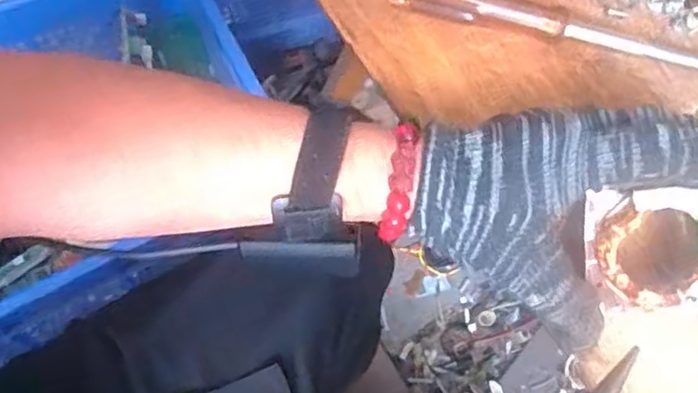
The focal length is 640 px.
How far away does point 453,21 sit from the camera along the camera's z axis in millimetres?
425

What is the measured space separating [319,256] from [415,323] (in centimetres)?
72.2

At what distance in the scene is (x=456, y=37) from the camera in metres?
0.430

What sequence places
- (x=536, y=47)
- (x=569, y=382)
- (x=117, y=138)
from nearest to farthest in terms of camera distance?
(x=117, y=138)
(x=536, y=47)
(x=569, y=382)

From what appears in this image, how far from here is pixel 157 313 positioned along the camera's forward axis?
484mm

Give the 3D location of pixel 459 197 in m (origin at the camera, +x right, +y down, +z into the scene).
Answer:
(0.055, 0.001, 0.314)

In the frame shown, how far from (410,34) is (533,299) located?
7.97 inches

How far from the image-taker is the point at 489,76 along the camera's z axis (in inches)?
16.05

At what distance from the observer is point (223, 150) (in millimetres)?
313

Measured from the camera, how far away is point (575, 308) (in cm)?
30.5

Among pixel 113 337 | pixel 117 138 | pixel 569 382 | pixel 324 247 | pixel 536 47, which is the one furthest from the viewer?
pixel 569 382

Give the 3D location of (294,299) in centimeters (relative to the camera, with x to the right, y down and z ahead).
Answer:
(-4.3, 8.3, 50.9)

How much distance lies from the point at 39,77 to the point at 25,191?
0.174ft

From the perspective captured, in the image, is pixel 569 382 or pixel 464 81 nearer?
pixel 464 81

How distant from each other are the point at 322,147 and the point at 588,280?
150mm

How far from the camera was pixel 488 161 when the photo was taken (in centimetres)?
31.3

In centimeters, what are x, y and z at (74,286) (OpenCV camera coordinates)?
(-28.2, 9.5, 68.3)

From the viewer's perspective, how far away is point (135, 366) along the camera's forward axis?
1.481 feet

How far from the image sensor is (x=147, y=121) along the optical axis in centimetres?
30.5

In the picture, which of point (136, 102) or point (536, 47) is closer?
point (136, 102)

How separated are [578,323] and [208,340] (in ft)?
0.916

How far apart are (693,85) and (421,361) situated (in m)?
0.739
